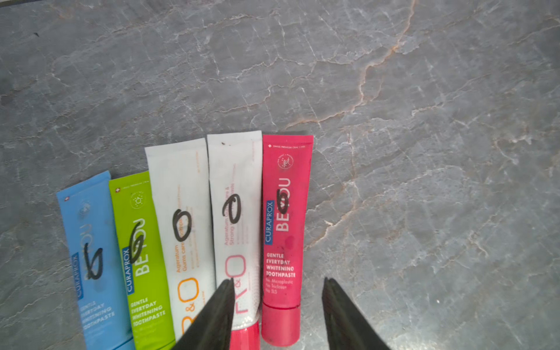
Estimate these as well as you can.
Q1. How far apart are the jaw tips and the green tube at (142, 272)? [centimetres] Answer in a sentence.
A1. Distance from the claw tips to the green tube at (142, 272) is estimated at 11.5 cm.

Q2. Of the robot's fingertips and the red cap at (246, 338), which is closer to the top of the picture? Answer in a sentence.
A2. The robot's fingertips are closer to the top edge than the red cap at (246, 338).

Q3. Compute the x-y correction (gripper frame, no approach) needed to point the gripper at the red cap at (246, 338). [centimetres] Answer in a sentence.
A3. To center the red cap at (246, 338) on the tool axis, the gripper moves 2.2 cm left and 6.5 cm down.

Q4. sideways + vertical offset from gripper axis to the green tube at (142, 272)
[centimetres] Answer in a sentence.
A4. The sideways and vertical offset from the gripper's axis to the green tube at (142, 272) is 10.2 cm left and 3.8 cm down.

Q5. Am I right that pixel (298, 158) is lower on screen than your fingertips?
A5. No.

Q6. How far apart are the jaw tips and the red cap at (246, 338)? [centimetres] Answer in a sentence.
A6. Distance from the claw tips to the red cap at (246, 338) is estimated at 7.0 cm.

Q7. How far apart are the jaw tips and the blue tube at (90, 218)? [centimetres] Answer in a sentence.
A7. Distance from the claw tips to the blue tube at (90, 218) is estimated at 16.9 cm.

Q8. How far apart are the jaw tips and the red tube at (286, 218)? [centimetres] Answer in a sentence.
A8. Distance from the claw tips to the red tube at (286, 218) is estimated at 6.3 cm.

